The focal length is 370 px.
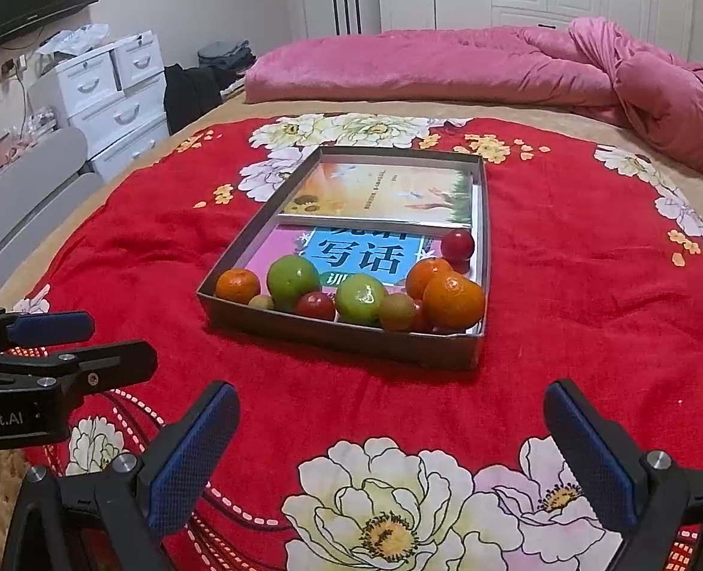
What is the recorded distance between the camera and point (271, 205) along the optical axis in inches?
15.38

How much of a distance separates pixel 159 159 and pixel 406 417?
2.205ft

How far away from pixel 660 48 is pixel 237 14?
2714 millimetres

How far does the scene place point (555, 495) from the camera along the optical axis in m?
0.158

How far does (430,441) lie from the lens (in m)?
0.208

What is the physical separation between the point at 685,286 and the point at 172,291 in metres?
0.500

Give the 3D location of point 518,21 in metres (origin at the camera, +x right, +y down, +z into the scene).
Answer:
(1.102, -1.839, 1.868)

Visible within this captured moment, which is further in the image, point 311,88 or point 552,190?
point 311,88

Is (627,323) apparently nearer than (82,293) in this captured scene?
Yes

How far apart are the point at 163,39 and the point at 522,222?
2293 millimetres

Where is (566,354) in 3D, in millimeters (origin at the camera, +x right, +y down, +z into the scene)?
(154, 52, 231)

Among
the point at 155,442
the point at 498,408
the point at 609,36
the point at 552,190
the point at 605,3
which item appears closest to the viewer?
the point at 155,442

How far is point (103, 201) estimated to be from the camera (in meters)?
0.562

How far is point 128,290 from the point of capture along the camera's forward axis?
0.341m

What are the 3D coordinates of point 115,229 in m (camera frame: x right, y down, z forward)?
(-0.331, -0.074, 0.433)

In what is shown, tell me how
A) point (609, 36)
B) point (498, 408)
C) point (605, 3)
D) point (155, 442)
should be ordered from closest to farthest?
point (155, 442) → point (498, 408) → point (609, 36) → point (605, 3)

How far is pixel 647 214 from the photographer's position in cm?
32.5

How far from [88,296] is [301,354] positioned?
27.2 centimetres

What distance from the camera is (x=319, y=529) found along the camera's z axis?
177mm

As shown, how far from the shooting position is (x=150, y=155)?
0.679 meters

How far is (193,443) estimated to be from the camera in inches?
3.25

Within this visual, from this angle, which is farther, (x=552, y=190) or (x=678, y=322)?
(x=552, y=190)

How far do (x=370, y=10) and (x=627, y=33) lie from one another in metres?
2.802
